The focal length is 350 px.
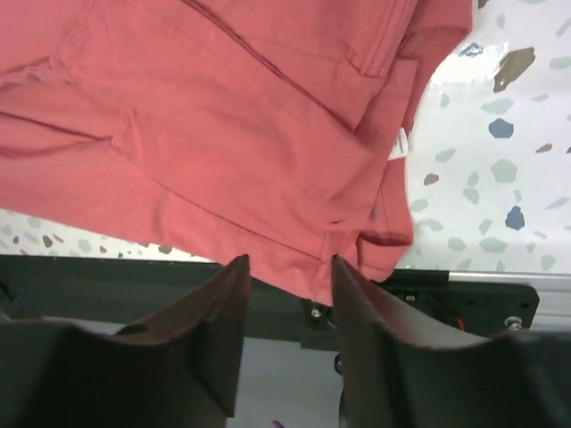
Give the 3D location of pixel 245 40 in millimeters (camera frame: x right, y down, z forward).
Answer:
(-30, -113, 220)

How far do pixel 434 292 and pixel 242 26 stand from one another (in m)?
0.254

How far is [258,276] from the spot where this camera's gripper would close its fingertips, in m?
0.182

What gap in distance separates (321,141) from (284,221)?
0.267ft

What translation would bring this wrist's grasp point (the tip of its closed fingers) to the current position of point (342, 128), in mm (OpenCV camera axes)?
(35, -80, 89)

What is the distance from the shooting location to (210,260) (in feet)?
1.151

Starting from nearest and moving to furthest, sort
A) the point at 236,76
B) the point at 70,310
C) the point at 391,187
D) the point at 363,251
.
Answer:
1. the point at 236,76
2. the point at 391,187
3. the point at 363,251
4. the point at 70,310

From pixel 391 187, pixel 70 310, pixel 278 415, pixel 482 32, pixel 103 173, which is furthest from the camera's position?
pixel 278 415

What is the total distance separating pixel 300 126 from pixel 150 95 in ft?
0.373

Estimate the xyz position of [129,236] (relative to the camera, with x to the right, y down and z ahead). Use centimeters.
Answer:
(-15.5, 1.6, 33.3)

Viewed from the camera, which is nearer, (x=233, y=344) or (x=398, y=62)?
(x=233, y=344)

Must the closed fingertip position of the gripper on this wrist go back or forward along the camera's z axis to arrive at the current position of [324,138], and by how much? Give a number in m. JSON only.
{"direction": "forward", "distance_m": 0.097}

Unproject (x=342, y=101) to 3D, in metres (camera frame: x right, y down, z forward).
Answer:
(0.032, -0.077, 0.229)

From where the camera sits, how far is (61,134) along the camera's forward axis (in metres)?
0.291

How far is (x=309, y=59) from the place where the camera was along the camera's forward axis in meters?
0.219

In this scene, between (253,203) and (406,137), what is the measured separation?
13.3 centimetres

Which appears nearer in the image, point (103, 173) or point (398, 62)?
point (398, 62)

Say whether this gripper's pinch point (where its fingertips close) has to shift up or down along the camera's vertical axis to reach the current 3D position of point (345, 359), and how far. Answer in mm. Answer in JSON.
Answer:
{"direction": "down", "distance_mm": 23}

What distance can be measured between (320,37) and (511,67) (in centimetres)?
11.1

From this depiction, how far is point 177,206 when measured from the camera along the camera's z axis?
30.6cm

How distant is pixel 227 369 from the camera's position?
0.312ft

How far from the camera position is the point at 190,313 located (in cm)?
8.3

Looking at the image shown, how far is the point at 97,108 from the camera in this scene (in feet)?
0.894

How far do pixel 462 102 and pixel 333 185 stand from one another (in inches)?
3.95

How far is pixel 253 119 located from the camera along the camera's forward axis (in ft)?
0.822

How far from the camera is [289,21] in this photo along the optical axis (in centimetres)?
20.8

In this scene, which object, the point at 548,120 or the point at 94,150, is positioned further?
the point at 94,150
